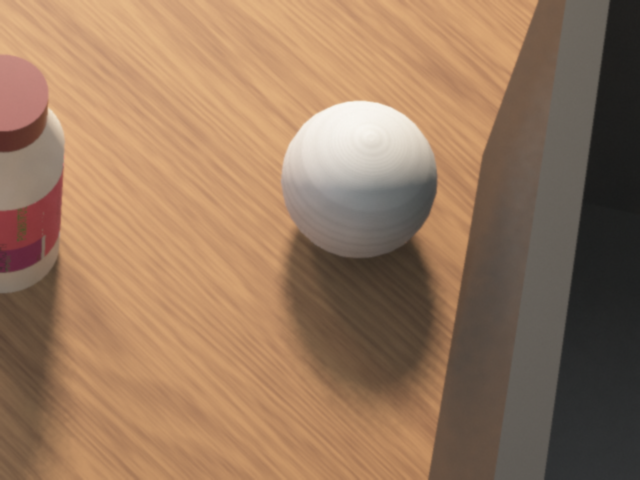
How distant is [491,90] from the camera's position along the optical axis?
2.802 feet

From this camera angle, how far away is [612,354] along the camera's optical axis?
0.798 m

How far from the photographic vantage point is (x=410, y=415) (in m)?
0.778

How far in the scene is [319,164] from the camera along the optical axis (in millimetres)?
767

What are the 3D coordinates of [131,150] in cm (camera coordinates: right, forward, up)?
(-7.1, 81.9, 3.4)

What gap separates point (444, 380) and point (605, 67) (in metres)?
0.127

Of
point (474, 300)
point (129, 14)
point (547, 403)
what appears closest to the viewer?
point (547, 403)

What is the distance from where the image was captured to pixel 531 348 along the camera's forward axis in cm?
60.3

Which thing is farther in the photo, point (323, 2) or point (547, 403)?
point (323, 2)

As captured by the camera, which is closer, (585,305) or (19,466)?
(19,466)

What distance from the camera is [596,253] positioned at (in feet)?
2.687

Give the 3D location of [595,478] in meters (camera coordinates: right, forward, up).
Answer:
(0.098, 0.772, -0.084)

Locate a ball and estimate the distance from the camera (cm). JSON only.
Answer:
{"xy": [359, 179], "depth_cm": 76.3}

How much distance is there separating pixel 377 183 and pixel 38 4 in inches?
6.68

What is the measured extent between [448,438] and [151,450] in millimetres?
107

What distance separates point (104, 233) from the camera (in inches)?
31.47

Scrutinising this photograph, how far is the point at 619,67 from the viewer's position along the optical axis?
2.476 feet

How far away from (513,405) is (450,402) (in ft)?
0.507
